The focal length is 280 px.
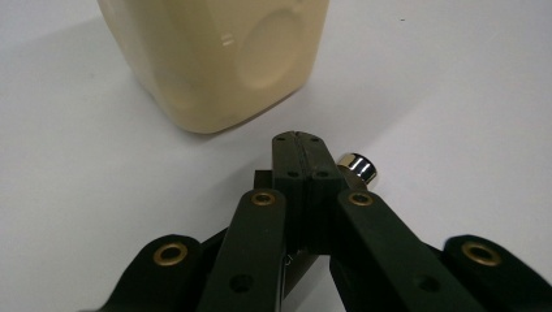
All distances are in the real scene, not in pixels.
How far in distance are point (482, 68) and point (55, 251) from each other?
0.801 feet

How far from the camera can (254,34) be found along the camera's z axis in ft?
0.326

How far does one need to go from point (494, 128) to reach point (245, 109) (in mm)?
134

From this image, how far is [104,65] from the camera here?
0.161 meters

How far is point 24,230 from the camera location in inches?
4.32

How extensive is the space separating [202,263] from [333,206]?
36 millimetres

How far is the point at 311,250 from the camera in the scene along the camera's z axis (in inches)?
3.24

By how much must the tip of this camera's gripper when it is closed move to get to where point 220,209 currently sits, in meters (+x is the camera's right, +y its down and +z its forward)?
(-0.033, 0.015, 0.005)

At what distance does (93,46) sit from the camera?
6.66 inches

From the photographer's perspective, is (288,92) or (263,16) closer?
(263,16)

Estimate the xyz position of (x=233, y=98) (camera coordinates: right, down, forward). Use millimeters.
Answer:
(-18, -24, 119)

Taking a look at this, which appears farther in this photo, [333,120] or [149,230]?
[333,120]

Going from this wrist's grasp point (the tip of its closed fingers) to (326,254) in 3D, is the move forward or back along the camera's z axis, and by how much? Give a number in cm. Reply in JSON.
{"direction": "back", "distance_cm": 3.2}

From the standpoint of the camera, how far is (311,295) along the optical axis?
0.340 feet

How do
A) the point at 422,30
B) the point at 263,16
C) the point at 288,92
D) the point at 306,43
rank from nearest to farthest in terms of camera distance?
the point at 263,16 < the point at 306,43 < the point at 288,92 < the point at 422,30

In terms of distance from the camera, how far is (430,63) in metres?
0.177

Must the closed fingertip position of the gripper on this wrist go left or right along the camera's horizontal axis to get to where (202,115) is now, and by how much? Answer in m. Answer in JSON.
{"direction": "left", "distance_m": 0.041}

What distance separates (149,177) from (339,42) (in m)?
0.141

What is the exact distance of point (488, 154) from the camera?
0.468 feet

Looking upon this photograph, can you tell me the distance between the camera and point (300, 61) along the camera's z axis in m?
0.130

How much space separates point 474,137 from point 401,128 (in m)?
0.039

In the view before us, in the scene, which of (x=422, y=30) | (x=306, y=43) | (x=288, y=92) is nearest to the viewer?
(x=306, y=43)

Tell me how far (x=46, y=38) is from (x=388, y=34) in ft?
0.713

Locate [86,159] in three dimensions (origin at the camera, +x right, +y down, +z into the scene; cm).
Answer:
(-8.6, 0.1, 12.8)

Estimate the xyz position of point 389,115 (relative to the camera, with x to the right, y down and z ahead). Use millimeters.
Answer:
(61, -22, 152)

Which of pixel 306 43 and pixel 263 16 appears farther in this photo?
pixel 306 43

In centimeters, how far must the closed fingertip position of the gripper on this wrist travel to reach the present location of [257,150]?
3.1
